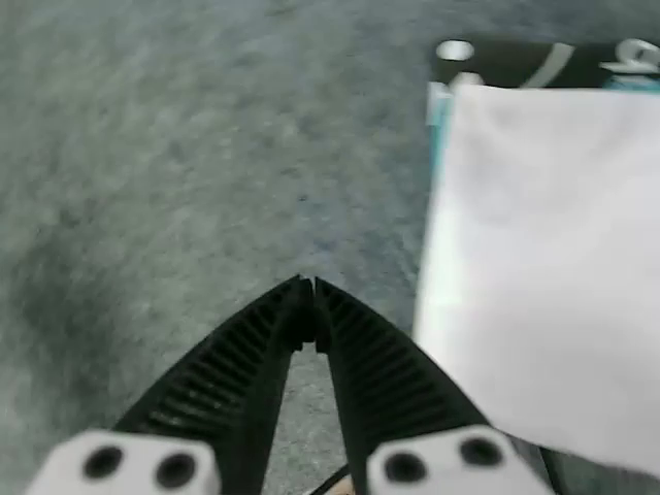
Question: Ranking point (x=549, y=254) and point (x=140, y=335) by distance from the camera, which comes out farther?
[A] point (x=549, y=254)
[B] point (x=140, y=335)
Answer: B

Question: How far away does point (x=539, y=162) sit from the point where this was shot?
[A] 7.2 cm
[B] 19.4 cm
[C] 11.8 cm
Answer: B

Question: Could you work out the distance between point (x=539, y=162) and point (x=624, y=139)?
[A] 1.7 cm
[B] 3.2 cm
Answer: B

